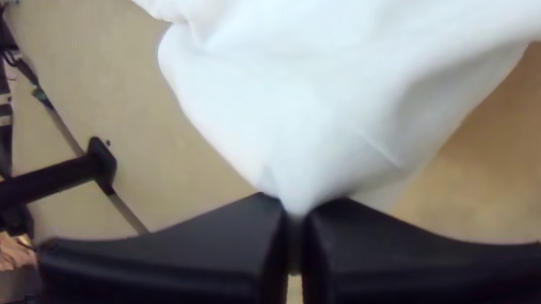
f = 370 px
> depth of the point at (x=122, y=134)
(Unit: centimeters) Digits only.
33.8
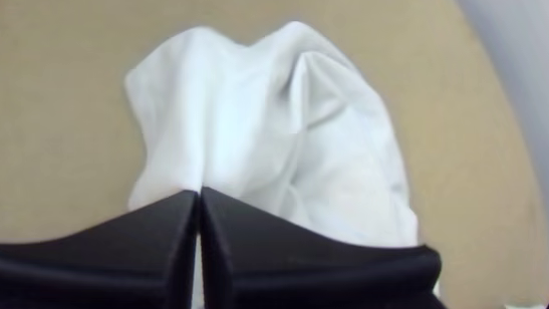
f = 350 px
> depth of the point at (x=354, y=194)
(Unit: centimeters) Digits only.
33.1
